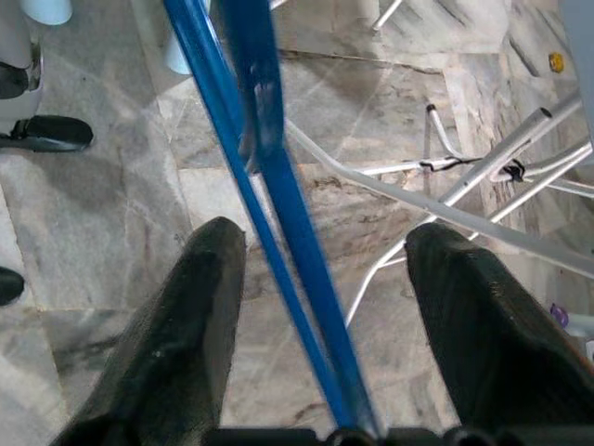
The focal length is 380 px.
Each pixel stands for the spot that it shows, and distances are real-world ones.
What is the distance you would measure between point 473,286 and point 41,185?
823 mm

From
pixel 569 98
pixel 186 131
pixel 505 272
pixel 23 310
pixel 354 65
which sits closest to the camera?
pixel 505 272

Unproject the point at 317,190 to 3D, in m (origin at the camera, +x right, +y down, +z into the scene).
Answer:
(0.059, -0.076, 0.978)

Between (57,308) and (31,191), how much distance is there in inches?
8.79

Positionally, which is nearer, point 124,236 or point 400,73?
point 124,236

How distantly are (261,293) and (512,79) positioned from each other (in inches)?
48.75

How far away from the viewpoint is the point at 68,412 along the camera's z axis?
2.277ft

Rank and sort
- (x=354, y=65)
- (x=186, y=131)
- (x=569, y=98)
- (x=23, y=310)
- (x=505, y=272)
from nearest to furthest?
1. (x=505, y=272)
2. (x=569, y=98)
3. (x=23, y=310)
4. (x=186, y=131)
5. (x=354, y=65)

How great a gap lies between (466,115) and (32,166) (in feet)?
4.015

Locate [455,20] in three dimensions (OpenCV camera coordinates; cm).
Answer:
(54.8, -67.9, 128.1)

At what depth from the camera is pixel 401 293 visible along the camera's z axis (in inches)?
41.67

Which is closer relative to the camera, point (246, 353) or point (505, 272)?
point (505, 272)

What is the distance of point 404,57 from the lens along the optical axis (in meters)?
1.154

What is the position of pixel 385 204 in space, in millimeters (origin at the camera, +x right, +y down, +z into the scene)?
(256, -42, 1068)

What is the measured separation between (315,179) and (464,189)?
414mm

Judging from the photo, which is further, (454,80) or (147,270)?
(454,80)

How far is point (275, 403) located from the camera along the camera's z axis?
86.6cm

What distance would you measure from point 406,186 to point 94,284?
842 mm

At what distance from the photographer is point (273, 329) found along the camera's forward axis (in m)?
0.883

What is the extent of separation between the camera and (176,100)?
84.3 cm

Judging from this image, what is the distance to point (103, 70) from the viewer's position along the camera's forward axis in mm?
782

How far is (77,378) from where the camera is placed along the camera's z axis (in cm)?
70.6

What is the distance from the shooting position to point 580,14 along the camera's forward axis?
273mm
